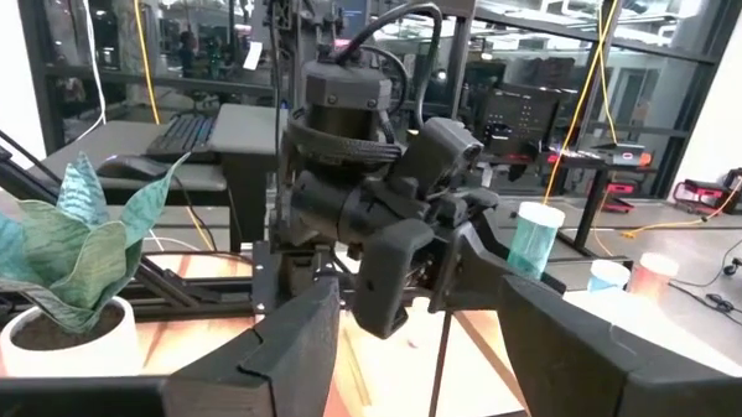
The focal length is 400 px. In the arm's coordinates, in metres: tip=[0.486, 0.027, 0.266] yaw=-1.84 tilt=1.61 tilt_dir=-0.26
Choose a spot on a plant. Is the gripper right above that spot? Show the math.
Plant: pixel (61, 255)
Going straight down, the gripper lands: below the picture
Offset right in the picture: about -0.256 m
Offset up in the picture: about 0.188 m
Picture right, in the arm's axes = (cos(yaw), sin(yaw)) = (cos(-1.84), sin(-1.84)) = (-0.266, -0.964)
Picture up, in the arm's axes = (-sin(yaw), cos(yaw)) = (0.964, -0.266)
Move = offset right * picture right + offset up * picture up = -0.256 * (-0.266, -0.964) + 0.188 * (0.964, -0.266) = (0.249, 0.197) m
Goal = tip + move = (0.486, 0.027) + (0.249, 0.197) = (0.735, 0.224) m
Length of the move = sqrt(0.249^2 + 0.197^2) = 0.318 m
Lined up (within 0.02 m)? 0.318 >= 0.02, so no
